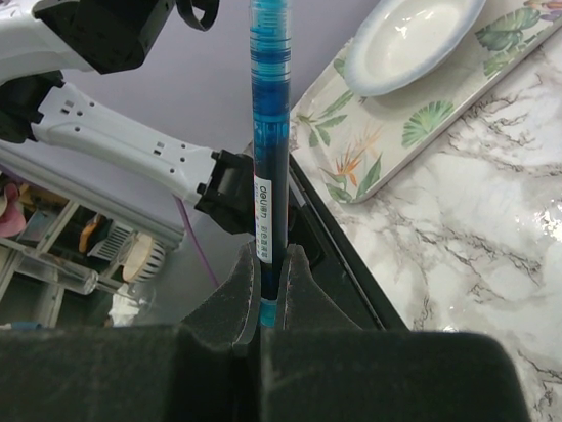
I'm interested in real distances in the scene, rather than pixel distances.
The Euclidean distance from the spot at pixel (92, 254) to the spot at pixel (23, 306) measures 57.6 cm.
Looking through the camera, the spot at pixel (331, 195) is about 51.0 cm away.
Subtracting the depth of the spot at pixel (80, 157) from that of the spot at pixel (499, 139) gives -35.0 cm.
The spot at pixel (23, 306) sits 249.6 cm from the camera.
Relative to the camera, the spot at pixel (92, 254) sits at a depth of 240.4 cm.
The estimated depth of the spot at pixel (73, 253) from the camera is 246.0 cm.
